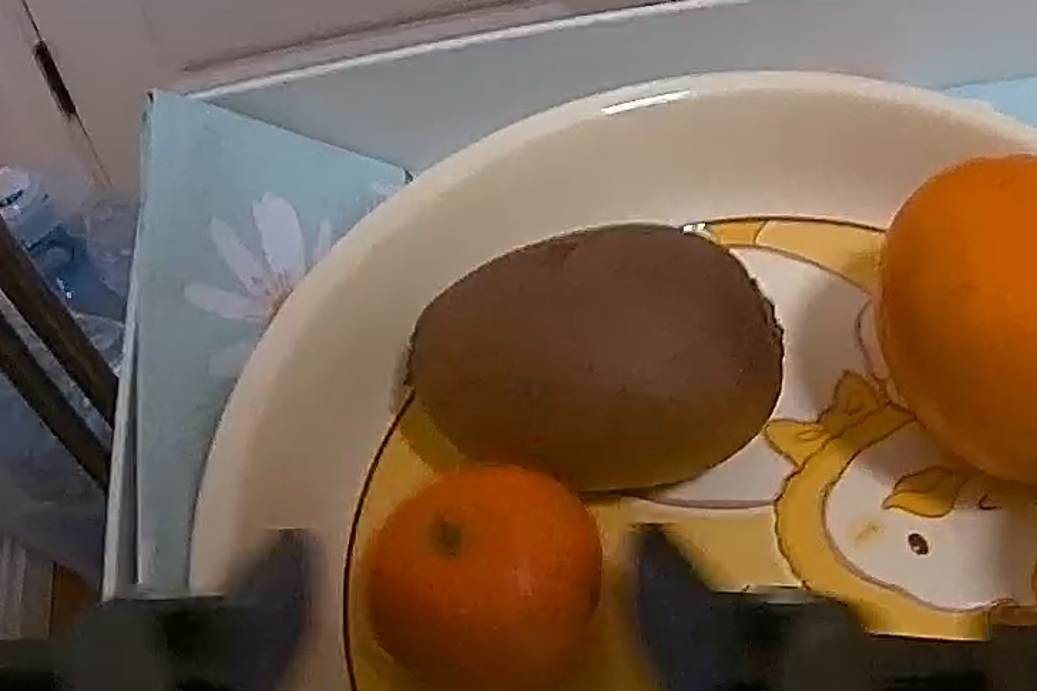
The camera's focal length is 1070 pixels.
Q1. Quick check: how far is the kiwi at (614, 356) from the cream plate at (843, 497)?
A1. approximately 5.4 centimeters

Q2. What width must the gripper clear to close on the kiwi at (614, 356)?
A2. approximately 6.4 centimeters

